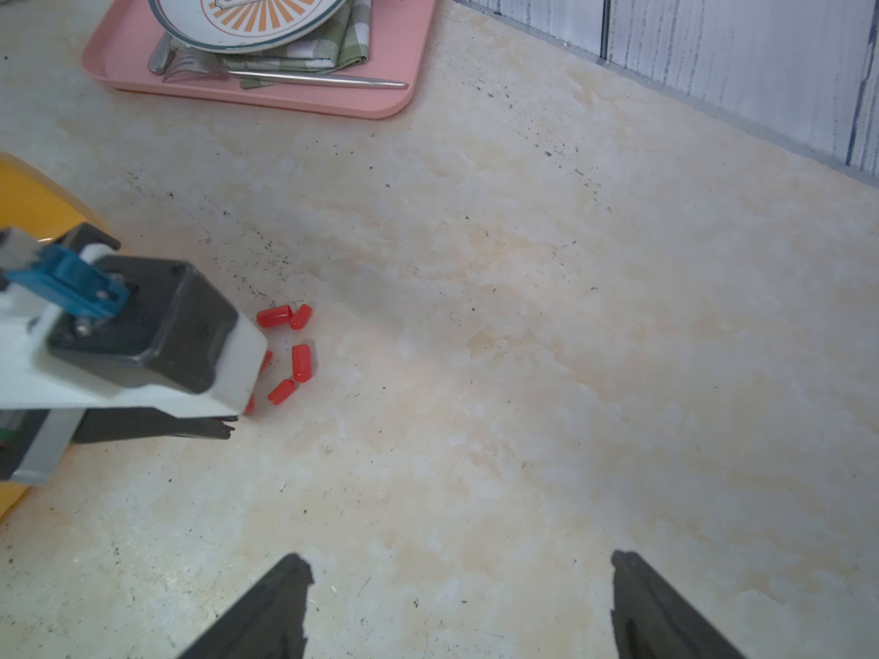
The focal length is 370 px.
(1) is the plate @ (250,22) left of the jaws
Solution: Yes.
(2) If the hand keeps moving straight where it points, how far until the fingertips are level with the plate @ (250,22)? In m, please.
Solution: 0.355 m.
(3) Along the direction of approach, how far does the pink tray @ (393,68) lie ahead of the tips? In m, please.
Solution: 0.344 m.
(4) Say the move that gets the fingers lined up with the pink tray @ (393,68). In m, please.
Solution: 0.068 m to the left, 0.149 m up.
